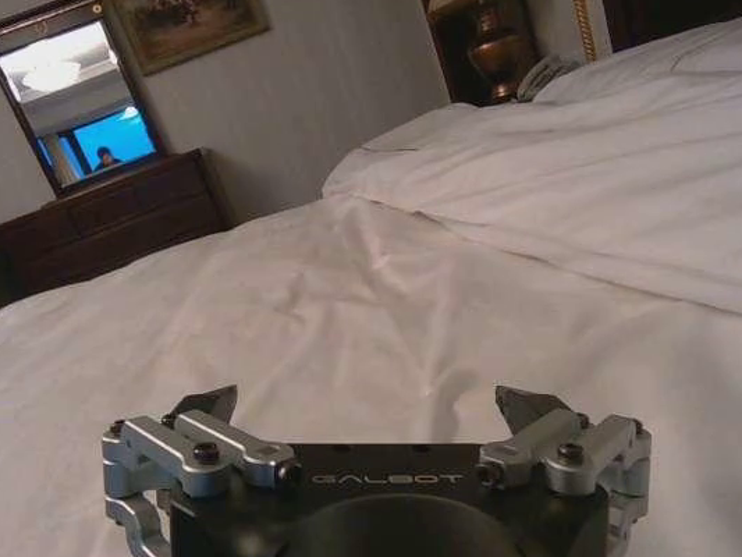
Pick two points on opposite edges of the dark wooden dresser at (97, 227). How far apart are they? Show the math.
Real span ≈ 108.7 cm
Edge pixels: (11, 259), (208, 187)
Apparent span = √((208 − 11)² + (259 − 187)²) = 210 px
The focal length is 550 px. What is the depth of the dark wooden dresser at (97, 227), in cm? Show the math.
Distance from the camera = focal length × real span / apparent span = 550 × 108.7 / 210 = 284.7 cm
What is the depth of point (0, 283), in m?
2.88
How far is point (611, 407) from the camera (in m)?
0.30
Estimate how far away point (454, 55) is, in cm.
316.9
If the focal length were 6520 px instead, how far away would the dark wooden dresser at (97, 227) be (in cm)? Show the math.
Distance from the camera = focal length × real span / apparent span = 6520 × 108.7 / 210 = 3374.9 cm
